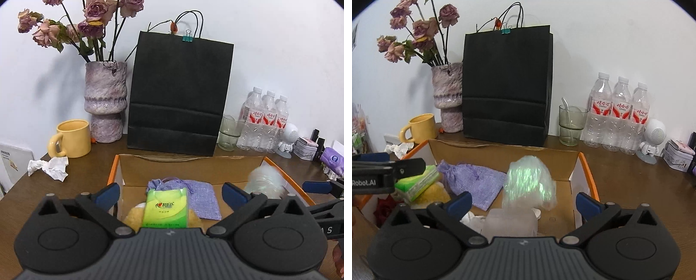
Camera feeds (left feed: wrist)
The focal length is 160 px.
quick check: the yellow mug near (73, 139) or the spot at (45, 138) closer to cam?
The yellow mug near (73, 139)
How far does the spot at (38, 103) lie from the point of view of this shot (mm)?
505 millimetres
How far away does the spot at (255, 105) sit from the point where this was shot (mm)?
483 millimetres
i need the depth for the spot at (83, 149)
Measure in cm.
37.6 centimetres
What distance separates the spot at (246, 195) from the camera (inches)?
3.9 inches
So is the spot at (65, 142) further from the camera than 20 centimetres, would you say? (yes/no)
Yes
